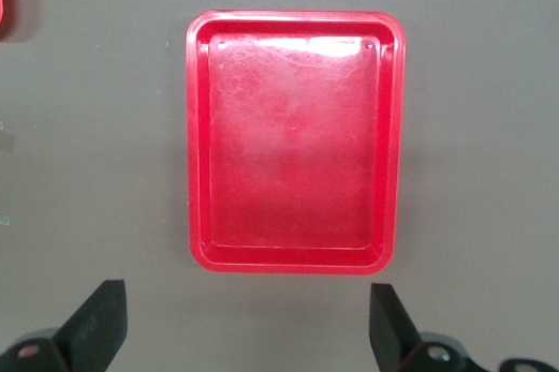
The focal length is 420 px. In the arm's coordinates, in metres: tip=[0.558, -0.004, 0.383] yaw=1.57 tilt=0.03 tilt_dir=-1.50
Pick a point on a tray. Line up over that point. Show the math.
Tray: at (294, 91)
Going straight down, the gripper lands at: (277, 151)
Error right in the picture ≈ 0.023 m
Error up in the picture ≈ 0.078 m
Picture right, in the arm's axes = (cos(yaw), sin(yaw)) = (cos(1.57), sin(1.57)) = (0.001, 1.000)
Picture up, in the arm's axes = (-sin(yaw), cos(yaw)) = (-1.000, 0.001)
Move = error right · picture right + error up · picture up = 0.023 · (0.001, 1.000) + 0.078 · (-1.000, 0.001) = (-0.078, 0.023) m
Target = tip + move = (0.558, -0.004) + (-0.078, 0.023) = (0.480, 0.019) m
Length of the move = √((-0.078)² + 0.023²) = 0.081 m
Already lined up (within 0.02 m)? 0.081 ≥ 0.02, so no
